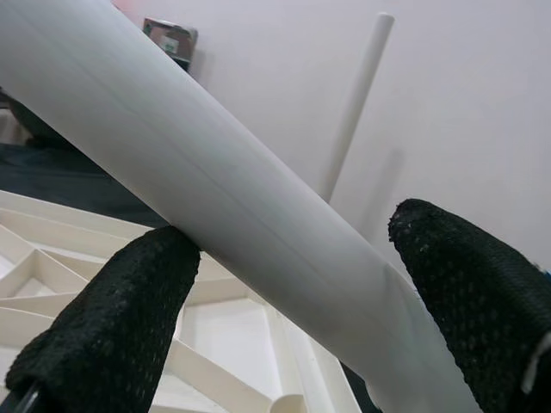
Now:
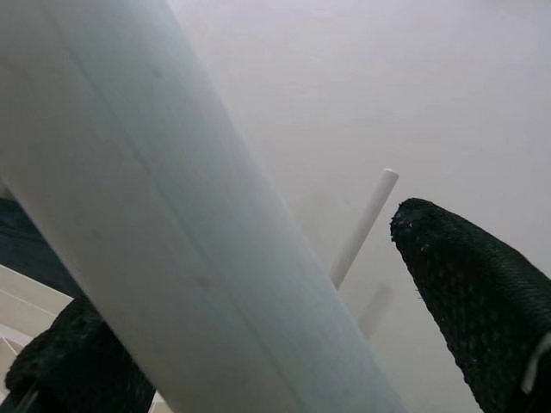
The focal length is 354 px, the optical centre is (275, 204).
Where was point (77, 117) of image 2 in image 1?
out of view
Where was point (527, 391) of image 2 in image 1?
on the gripper
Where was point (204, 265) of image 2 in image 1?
out of view
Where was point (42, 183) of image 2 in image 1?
out of view
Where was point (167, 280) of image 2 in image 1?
out of view
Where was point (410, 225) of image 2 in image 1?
on the gripper
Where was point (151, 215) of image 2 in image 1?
out of view
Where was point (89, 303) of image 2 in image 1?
on the gripper
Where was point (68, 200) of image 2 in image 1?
out of view
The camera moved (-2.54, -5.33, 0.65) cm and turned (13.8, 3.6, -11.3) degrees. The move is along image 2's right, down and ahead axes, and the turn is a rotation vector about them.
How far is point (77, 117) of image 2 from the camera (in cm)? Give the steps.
In image 1: out of view, so can't triangulate
Estimated depth ~ 6.2 cm
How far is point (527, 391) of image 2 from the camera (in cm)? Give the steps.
In image 1: it moves with the camera, so can't triangulate
Estimated depth ~ 5.9 cm
